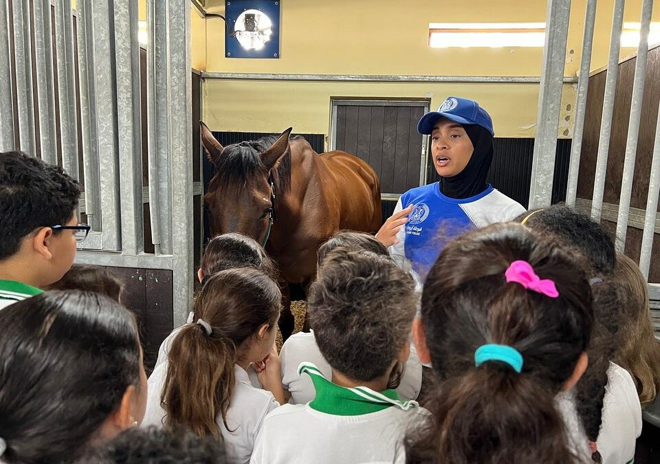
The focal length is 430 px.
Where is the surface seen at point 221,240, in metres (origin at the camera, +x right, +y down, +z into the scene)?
(-0.31, 0.03, 1.25)

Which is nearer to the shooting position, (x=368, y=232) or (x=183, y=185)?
(x=183, y=185)

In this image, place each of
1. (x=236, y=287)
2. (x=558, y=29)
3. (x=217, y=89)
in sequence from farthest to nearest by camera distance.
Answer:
(x=217, y=89)
(x=558, y=29)
(x=236, y=287)

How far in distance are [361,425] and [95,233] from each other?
4.04ft

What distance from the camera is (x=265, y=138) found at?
2045mm

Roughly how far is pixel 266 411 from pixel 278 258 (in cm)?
149

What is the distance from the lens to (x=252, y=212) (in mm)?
1715

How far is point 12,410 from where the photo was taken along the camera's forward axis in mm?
457

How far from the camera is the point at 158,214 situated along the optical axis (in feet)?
4.85

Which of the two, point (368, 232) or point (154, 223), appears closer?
point (154, 223)

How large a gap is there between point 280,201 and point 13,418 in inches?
66.1

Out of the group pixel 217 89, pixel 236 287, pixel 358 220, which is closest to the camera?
pixel 236 287

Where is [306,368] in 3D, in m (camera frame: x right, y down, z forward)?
(-0.04, 0.22, 0.69)

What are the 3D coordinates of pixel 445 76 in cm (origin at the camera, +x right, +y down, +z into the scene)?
(99, -132, 370)

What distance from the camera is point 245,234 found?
5.55 ft

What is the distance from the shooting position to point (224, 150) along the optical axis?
1.76m

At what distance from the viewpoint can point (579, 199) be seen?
3.42m

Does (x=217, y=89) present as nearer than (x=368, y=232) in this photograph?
No

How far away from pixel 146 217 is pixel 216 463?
2.96 metres

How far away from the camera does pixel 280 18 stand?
156 inches

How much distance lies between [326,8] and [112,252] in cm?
325

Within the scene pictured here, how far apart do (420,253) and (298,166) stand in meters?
1.18

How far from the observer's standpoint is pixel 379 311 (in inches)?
28.7
